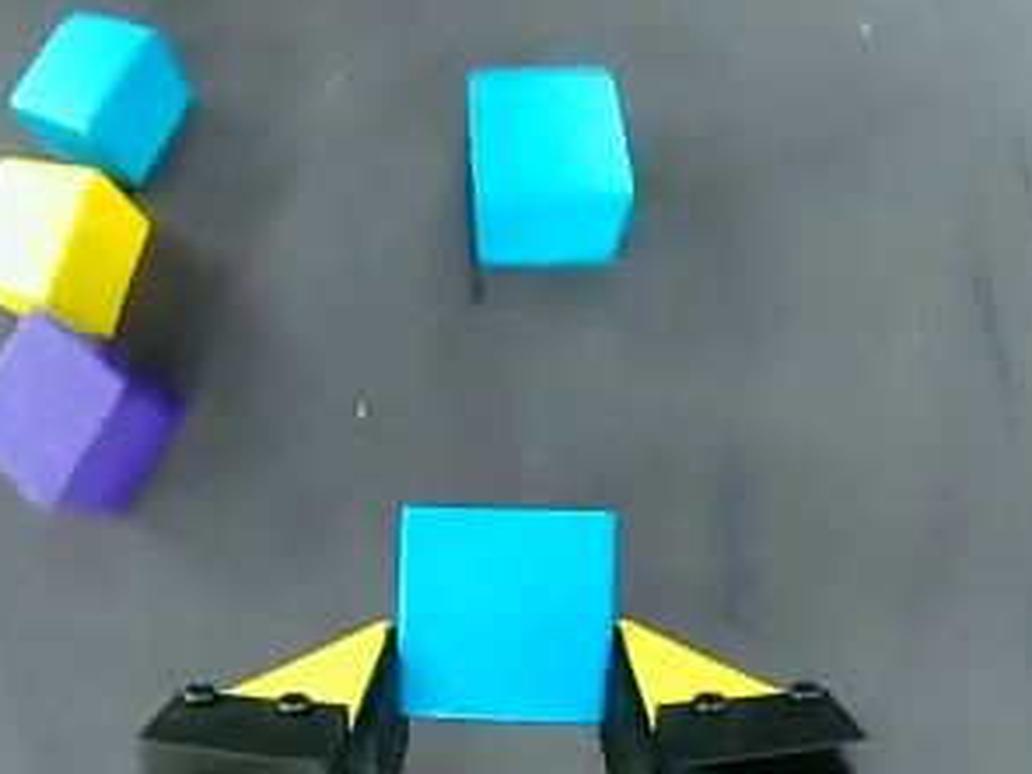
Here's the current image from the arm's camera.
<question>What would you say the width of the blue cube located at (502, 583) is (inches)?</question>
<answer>approximately 1.2 in</answer>
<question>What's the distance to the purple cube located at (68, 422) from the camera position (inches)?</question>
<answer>approximately 4.7 in</answer>
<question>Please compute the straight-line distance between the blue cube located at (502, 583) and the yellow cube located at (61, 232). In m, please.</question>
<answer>approximately 0.112 m</answer>
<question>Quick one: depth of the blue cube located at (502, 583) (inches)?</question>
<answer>approximately 3.9 in</answer>
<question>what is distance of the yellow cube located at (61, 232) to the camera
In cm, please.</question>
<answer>approximately 12.8 cm</answer>
